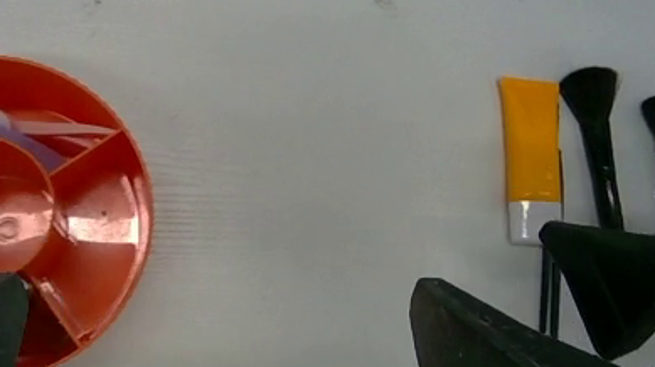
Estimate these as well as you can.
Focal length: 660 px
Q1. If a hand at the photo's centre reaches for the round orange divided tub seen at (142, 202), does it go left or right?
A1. Left

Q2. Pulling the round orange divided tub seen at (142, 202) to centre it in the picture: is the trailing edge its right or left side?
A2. Left

